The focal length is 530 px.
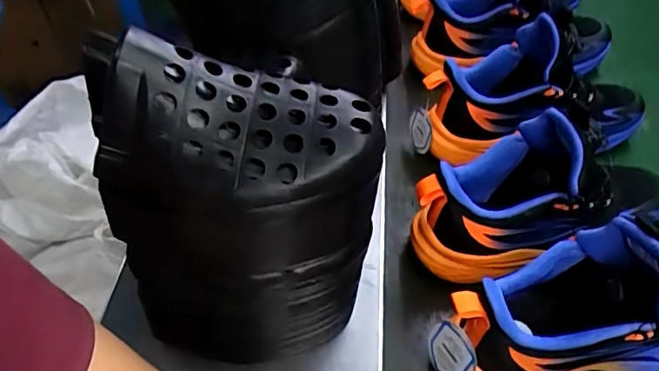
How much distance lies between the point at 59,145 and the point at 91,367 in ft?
2.838

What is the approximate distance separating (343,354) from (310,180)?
0.197 metres

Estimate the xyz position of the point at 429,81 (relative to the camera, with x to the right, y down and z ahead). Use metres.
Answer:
(0.095, -0.100, 0.504)

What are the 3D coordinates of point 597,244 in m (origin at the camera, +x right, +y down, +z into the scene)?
(0.188, 0.041, 0.372)

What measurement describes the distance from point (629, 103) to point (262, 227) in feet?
1.535

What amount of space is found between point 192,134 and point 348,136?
8.3 centimetres

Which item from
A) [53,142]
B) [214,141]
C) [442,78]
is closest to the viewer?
[214,141]

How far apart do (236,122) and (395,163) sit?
32.6 cm

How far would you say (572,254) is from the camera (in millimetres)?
388

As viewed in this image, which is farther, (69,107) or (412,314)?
(69,107)

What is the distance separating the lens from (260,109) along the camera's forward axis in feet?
0.944

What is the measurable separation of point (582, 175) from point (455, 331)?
0.505 feet

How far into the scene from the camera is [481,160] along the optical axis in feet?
1.492

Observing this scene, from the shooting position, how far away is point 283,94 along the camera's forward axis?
29.5 cm

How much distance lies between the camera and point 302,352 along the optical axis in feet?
1.370

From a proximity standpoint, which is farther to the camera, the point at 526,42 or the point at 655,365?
the point at 526,42

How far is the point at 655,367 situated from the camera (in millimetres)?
415

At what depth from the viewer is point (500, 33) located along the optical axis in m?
0.627

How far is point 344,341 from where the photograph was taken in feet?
1.411

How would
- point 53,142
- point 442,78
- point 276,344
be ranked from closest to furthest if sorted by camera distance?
point 276,344, point 442,78, point 53,142

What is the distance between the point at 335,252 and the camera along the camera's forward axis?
0.330 meters

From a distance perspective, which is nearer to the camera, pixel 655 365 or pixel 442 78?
pixel 655 365

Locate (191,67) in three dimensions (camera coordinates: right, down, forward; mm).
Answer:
(-74, -63, 280)
